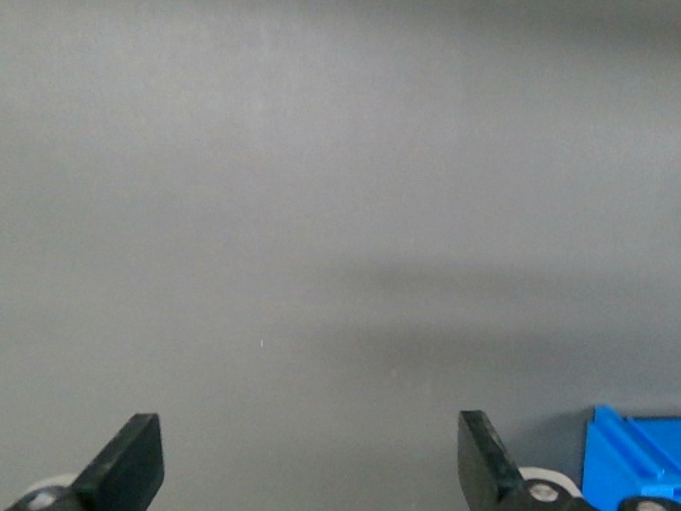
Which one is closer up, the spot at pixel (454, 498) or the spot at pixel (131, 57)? the spot at pixel (131, 57)
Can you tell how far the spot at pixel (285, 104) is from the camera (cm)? ~54.7 cm
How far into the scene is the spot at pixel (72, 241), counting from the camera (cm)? ~57.4 cm
